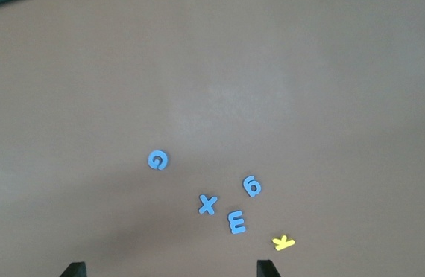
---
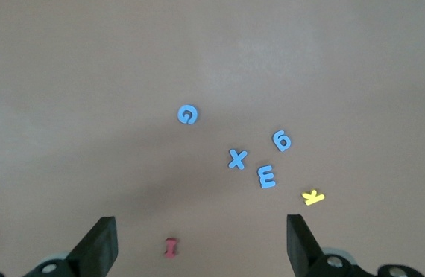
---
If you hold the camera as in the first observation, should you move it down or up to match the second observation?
down
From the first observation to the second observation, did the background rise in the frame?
yes
